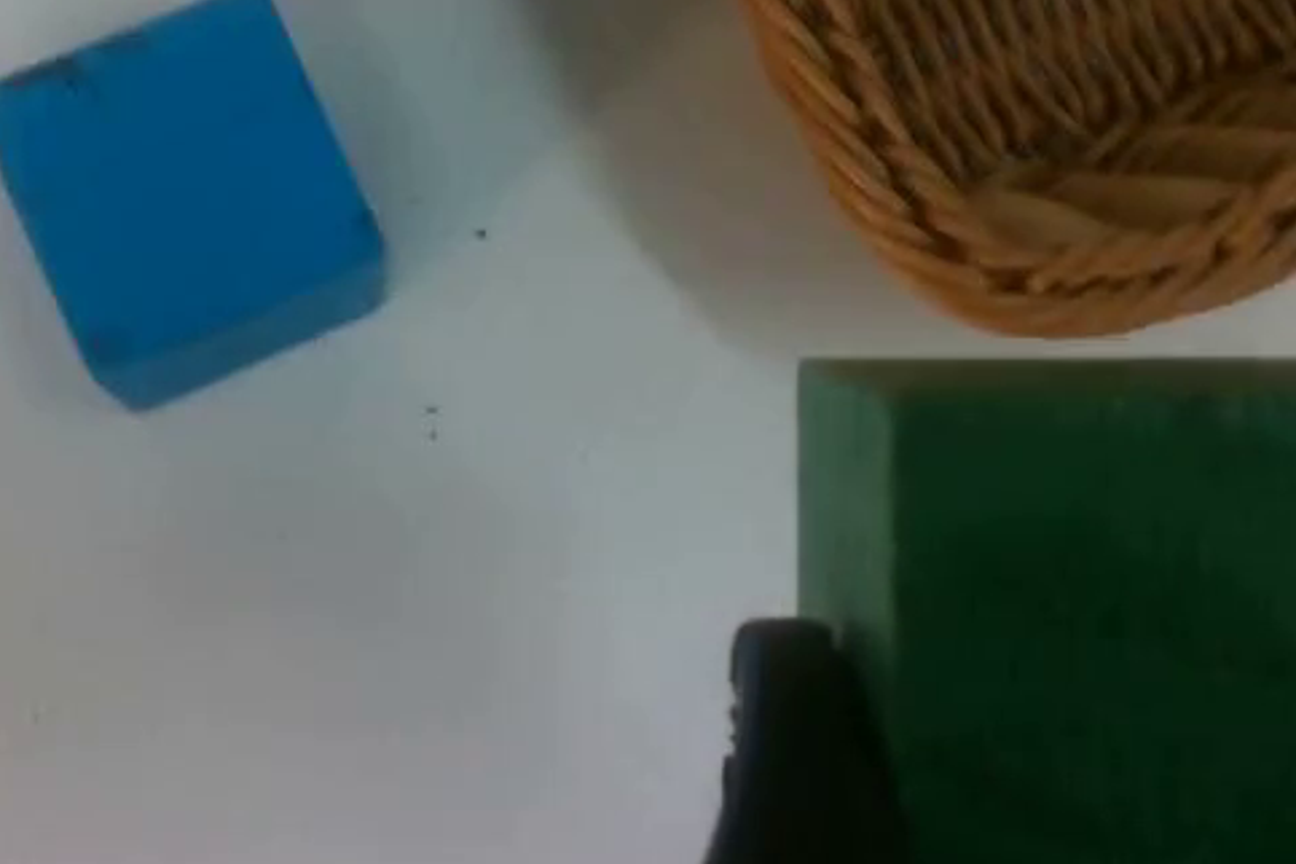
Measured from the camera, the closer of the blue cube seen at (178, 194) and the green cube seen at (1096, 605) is the green cube.
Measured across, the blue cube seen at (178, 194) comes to 5 cm.
